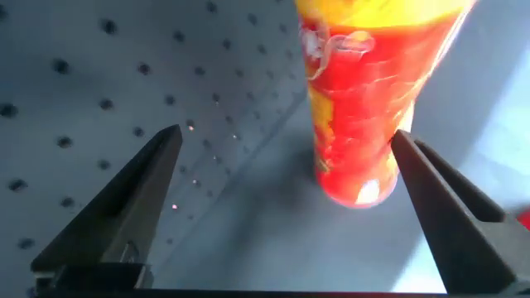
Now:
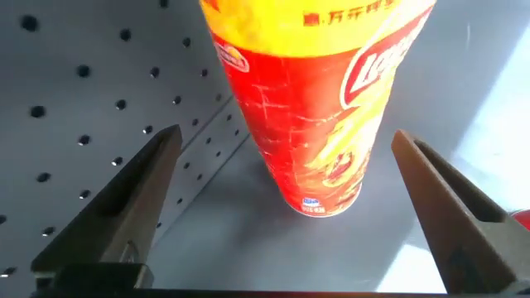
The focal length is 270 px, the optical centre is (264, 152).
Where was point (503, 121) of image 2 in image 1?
[522, 119]
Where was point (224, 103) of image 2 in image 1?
[254, 101]
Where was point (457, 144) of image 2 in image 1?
[476, 141]
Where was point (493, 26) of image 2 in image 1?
[509, 28]
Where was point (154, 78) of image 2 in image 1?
[198, 76]
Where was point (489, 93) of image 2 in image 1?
[506, 93]
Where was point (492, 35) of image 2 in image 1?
[508, 37]
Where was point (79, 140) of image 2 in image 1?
[133, 132]
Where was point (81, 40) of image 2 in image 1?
[143, 40]
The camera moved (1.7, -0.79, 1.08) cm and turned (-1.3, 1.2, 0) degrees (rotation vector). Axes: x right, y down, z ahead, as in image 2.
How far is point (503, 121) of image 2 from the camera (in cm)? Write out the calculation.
Same point in image 1: (522, 119)
Lens distortion: small
Corrected for the turn = (522, 119) rotated by (1.3, -1.2, 0) degrees = (512, 113)
Disparity in x = 512 − 503 = 9 px, too small to triangulate
Depth by eye ≈ 22.2 cm
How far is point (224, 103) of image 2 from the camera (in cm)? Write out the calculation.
Same point in image 1: (254, 101)
Lens distortion: small
Corrected for the turn = (254, 101) rotated by (1.3, -1.2, 0) degrees = (248, 95)
Disparity in x = 248 − 224 = 24 px
Pixels from centre = 248 − 264 = -16 px
Depth = (focal length × move right − pixels from centre × move ahead) ÷ disparity = (270 × 1.7 − (-16) × 1.08) ÷ 24 = (459 − (-17.28)) ÷ 24 = 476.28 ÷ 24 = 19.8 cm
